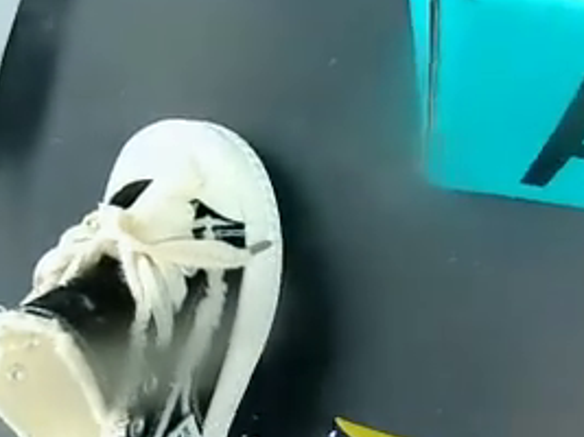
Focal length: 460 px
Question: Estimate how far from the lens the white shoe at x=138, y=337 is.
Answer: about 16.7 centimetres

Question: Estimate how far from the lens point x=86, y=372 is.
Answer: about 14.1 centimetres

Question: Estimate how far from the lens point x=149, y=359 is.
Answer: about 16.9 centimetres

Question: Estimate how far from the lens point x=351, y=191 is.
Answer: about 25.2 centimetres

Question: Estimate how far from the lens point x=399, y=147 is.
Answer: about 25.0 centimetres

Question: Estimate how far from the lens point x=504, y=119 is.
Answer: about 15.3 centimetres

